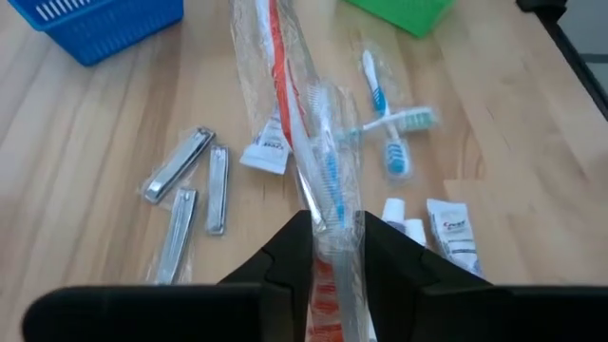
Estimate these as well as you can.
Prompt: Which of point (457,171) and point (180,270) is at the front, depth-wise?
(1) point (180,270)
(2) point (457,171)
Response: 1

Prompt: Would you say point (468,265) or point (217,189) is farther from the camera?
(1) point (217,189)
(2) point (468,265)
Response: 1

Prompt: What's the camera depth reading for point (221,163)?
(1) 0.40 metres
(2) 0.17 metres
(3) 0.26 metres
(4) 0.61 metres
Response: 3

Prompt: How far into the scene is point (97,200), counting from the camera?
(1) 1.02 metres
(2) 0.51 metres
(3) 0.25 metres
Response: 3

Prompt: Let me check the distance from point (180,270) to point (221,163).
(1) 0.57 metres
(2) 0.31 metres
(3) 0.09 metres
(4) 0.17 metres
Response: 3

Prompt: Given 0.02 metres, is point (186,311) nearer the camera than that?
(1) Yes
(2) No
Response: 2

